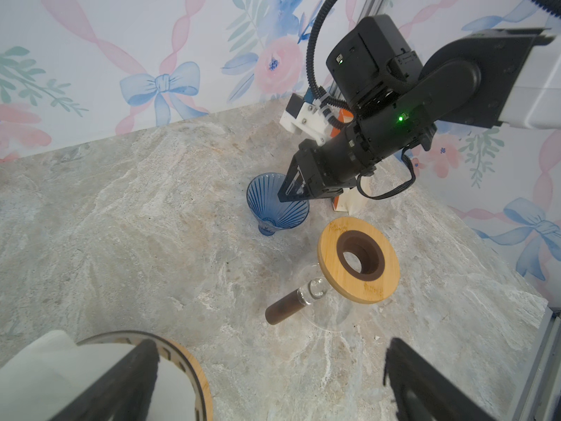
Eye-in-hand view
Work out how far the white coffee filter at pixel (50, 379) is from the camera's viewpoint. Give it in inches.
It's about 4.5 in away.
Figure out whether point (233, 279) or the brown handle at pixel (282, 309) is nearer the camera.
That's the brown handle at pixel (282, 309).
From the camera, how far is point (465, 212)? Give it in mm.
596 mm from the camera.
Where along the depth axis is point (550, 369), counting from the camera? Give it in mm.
About 408 mm.
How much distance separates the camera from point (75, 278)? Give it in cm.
29.5 cm from the camera.
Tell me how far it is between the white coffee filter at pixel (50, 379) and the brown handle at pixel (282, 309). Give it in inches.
Roughly 8.1 in in a straight line.
